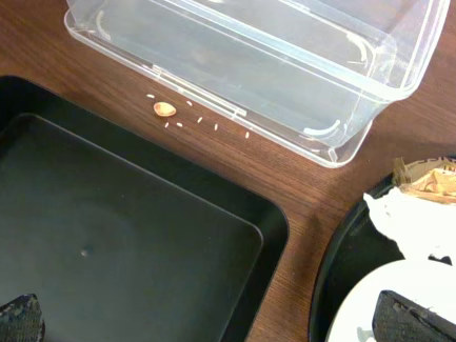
<question>What advance is still needed to bring the fingertips level with the black rectangular tray @ [38, 204] in centimeters? Just the number.</question>
<answer>17.5</answer>
<question>Left or right of the gripper: the black rectangular tray @ [38, 204]?</question>
<answer>left</answer>
<question>Project the fingertip-to-small black tray @ [361, 250] vector onto the approach axis: how long is it in centimeters? Just the number.</question>
<answer>16.8</answer>
<question>Give the horizontal offset in the image from the fingertips to the small black tray @ [361, 250]. In centimeters, please.</question>
<answer>right: 12.8</answer>
